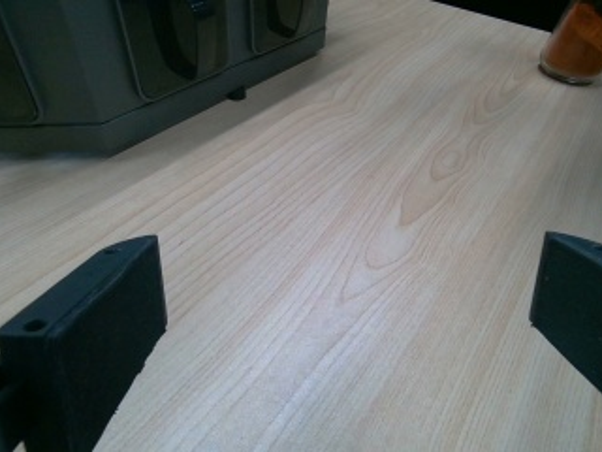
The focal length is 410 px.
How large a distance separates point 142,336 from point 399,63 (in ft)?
1.481

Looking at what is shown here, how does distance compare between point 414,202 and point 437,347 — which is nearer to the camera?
point 437,347

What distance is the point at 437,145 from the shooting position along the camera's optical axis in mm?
336

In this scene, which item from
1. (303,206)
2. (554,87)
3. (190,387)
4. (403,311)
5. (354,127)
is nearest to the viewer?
(190,387)

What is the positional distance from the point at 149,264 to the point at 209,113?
281 mm

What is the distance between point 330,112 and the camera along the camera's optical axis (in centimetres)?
36.5

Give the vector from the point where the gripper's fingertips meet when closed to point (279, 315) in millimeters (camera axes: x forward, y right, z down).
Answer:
(93, -22, 37)

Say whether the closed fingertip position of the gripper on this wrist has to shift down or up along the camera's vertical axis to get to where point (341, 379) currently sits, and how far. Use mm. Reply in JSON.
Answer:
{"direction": "down", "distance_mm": 61}

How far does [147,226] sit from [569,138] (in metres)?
0.362

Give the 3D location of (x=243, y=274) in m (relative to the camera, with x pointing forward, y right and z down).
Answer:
(0.224, -0.031, 0.026)

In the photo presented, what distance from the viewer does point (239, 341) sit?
0.636ft

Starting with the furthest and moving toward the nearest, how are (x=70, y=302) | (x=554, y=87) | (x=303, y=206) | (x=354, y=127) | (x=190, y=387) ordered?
1. (x=554, y=87)
2. (x=354, y=127)
3. (x=303, y=206)
4. (x=190, y=387)
5. (x=70, y=302)

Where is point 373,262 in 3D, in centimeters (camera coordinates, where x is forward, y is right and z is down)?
(23.7, 4.2, 2.1)

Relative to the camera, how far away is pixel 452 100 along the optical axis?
40.1cm

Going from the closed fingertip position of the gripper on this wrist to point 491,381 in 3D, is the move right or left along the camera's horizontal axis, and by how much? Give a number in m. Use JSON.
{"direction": "right", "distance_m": 0.078}

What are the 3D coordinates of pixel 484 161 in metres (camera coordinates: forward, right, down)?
(0.326, 0.147, -0.052)

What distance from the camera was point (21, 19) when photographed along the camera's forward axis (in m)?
0.227

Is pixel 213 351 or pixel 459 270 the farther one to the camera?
pixel 459 270

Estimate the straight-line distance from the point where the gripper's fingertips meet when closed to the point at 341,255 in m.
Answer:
0.127

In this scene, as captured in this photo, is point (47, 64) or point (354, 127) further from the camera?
point (354, 127)

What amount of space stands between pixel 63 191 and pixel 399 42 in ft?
1.395

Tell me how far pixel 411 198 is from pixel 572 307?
20.8 cm

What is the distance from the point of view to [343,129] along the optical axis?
1.132 feet

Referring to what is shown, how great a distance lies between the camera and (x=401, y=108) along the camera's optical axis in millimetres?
382

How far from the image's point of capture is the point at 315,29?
43.3cm

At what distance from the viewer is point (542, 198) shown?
0.970 feet

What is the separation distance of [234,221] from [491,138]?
24.2cm
